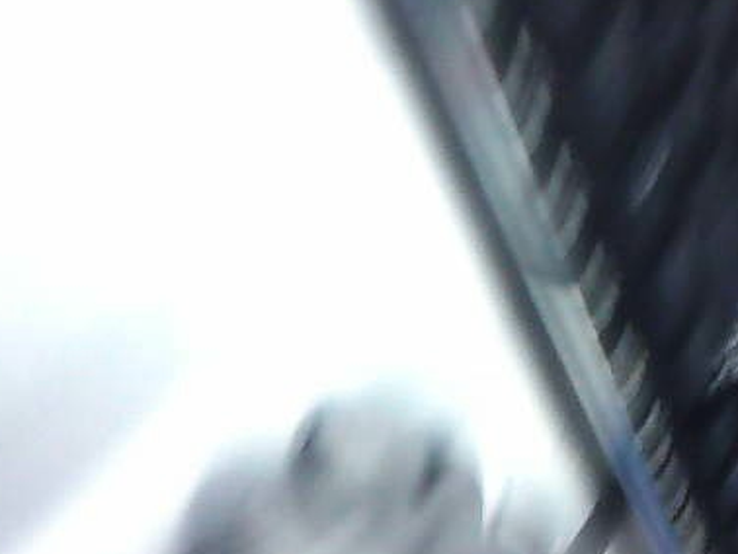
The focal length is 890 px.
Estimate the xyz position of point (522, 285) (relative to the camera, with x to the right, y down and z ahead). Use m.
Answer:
(0.032, 0.002, 0.184)

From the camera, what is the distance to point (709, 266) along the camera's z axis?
0.606 feet

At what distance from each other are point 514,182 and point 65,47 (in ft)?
0.251

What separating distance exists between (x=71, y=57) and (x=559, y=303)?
10.1cm

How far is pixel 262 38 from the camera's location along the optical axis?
13.9 cm

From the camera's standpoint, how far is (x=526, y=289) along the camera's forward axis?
184mm

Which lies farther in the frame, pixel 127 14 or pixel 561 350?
pixel 561 350

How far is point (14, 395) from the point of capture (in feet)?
0.395

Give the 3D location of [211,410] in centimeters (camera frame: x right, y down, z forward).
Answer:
(-2.4, 2.1, 14.4)

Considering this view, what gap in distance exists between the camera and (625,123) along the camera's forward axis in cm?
15.1

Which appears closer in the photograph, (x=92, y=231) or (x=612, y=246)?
(x=92, y=231)

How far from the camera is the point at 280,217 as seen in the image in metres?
0.147

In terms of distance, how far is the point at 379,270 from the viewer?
0.167 metres

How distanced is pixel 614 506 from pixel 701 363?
0.264ft

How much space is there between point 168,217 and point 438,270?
0.212 feet

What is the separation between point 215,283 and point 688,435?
0.121 meters

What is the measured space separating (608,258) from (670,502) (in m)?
0.085

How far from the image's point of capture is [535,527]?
22.4 cm

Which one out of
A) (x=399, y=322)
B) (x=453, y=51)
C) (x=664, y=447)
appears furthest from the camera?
(x=664, y=447)

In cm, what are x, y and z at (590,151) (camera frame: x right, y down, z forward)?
(3.8, -2.2, 15.1)

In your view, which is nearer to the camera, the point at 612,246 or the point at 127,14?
the point at 127,14

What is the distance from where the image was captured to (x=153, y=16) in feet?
0.410

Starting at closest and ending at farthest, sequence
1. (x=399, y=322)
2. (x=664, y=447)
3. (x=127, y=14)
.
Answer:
(x=127, y=14)
(x=399, y=322)
(x=664, y=447)
